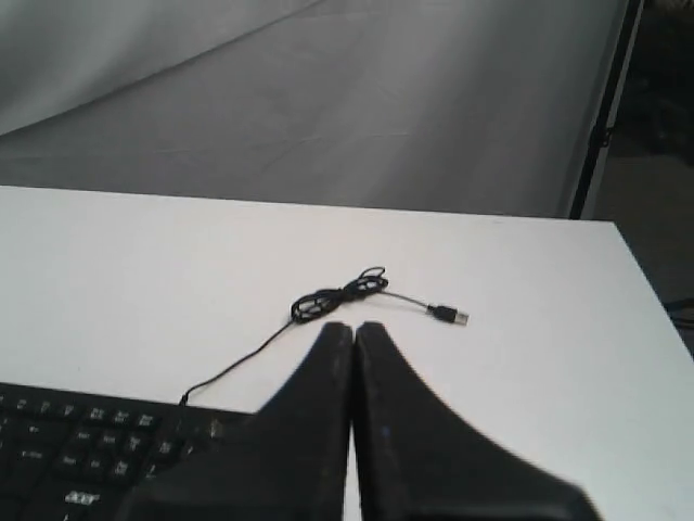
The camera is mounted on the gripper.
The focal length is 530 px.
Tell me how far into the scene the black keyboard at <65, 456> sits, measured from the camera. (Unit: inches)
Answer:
15.0
